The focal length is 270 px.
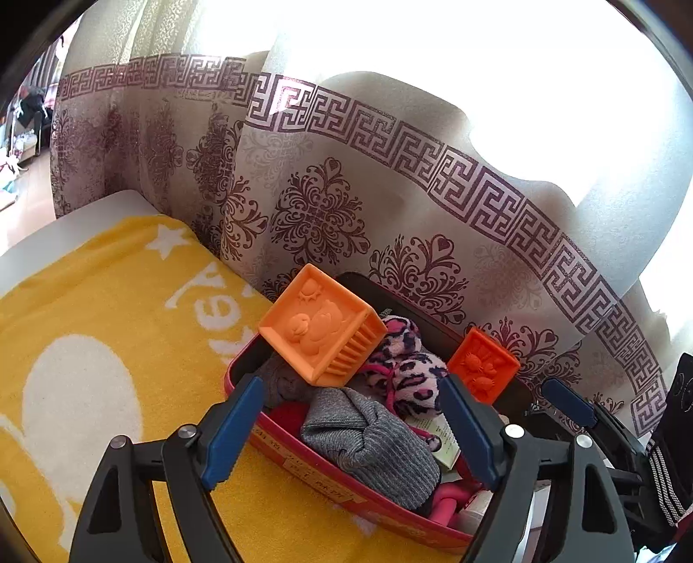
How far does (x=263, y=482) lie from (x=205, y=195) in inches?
14.37

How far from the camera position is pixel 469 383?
20.6 cm

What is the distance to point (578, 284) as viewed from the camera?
0.502ft

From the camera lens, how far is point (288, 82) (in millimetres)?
151

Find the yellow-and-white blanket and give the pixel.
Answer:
(87, 328)

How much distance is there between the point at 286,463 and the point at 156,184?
0.391 meters

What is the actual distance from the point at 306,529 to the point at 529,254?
0.274 metres

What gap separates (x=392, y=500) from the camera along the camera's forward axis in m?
0.127

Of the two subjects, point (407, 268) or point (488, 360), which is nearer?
point (488, 360)

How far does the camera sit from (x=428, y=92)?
0.538ft

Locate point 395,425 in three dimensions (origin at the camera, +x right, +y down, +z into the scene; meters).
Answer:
(0.025, 0.067, 0.136)

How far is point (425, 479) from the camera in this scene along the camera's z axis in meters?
0.133

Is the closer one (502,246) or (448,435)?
(448,435)

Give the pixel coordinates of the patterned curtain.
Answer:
(320, 216)

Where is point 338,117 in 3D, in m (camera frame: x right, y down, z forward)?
(-0.011, -0.180, 0.210)

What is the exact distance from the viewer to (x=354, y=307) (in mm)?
147

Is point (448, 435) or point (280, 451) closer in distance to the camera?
point (280, 451)

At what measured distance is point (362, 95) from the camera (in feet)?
0.619

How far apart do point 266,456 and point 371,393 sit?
0.305 feet
